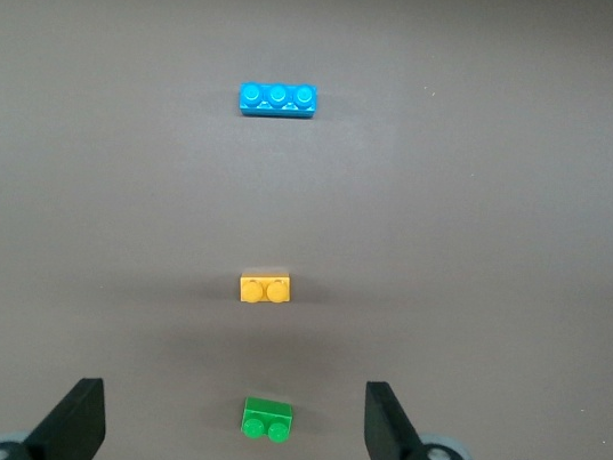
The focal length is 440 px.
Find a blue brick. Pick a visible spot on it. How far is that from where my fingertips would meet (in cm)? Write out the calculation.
Where the fingertips would meet: pixel (237, 390), depth ≈ 16.4 cm
Blue brick: pixel (269, 101), depth ≈ 53.6 cm
Ahead = object depth − fingertip depth = 53.6 − 16.4 = 37.2 cm
Right of the fingertips ≈ 1.6 cm
Down from the fingertips ≈ -21.0 cm
Straight-line distance = √(ahead² + right² + down²) = √(37.2² + 1.6² + (-21.0)²) = 42.7 cm
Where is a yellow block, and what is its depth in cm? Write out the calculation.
Position in the image: (259, 287)
Opposite edges: (240, 287), (289, 287)
Span in pixels = 289 − 240 = 49 px
Real span ≈ 6.1 cm
Distance = focal length × real span / span in pixels = 440 × 6.1 / 49 = 54.8 cm
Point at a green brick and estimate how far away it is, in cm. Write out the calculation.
Position in the image: (267, 418)
Opposite edges: (244, 416), (290, 424)
Span in pixels = √((290 − 244)² + (424 − 416)²) = 47 px
Real span ≈ 6.0 cm
Distance = focal length × real span / span in pixels = 440 × 6.0 / 47 = 56.2 cm
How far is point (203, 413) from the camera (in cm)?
60.7
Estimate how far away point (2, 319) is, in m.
0.600
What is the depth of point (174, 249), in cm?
59.3
